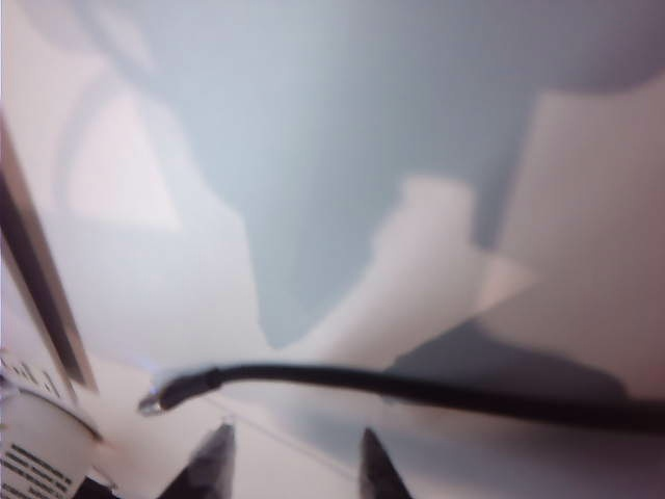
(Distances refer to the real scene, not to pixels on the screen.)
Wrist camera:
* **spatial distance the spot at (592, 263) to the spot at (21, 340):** 179 mm
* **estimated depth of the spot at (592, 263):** 60 mm
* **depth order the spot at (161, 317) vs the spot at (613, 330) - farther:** the spot at (161, 317)
